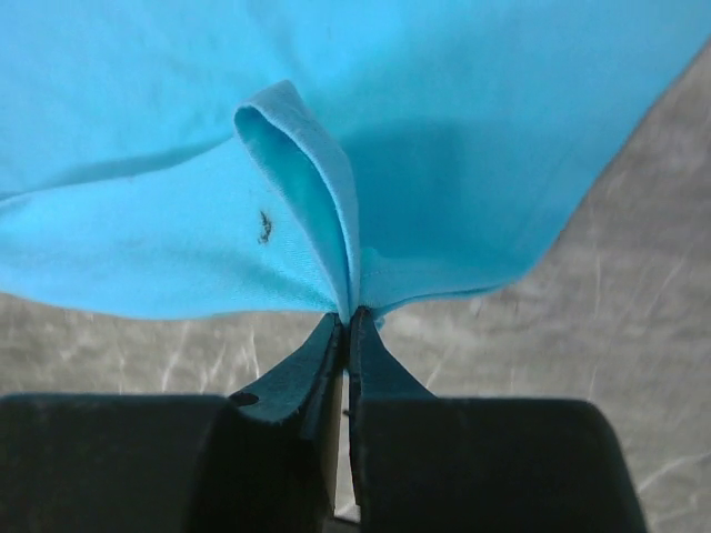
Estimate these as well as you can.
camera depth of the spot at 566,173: 21 centimetres
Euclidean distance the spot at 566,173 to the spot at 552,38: 6 centimetres
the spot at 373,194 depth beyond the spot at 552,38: 4 centimetres
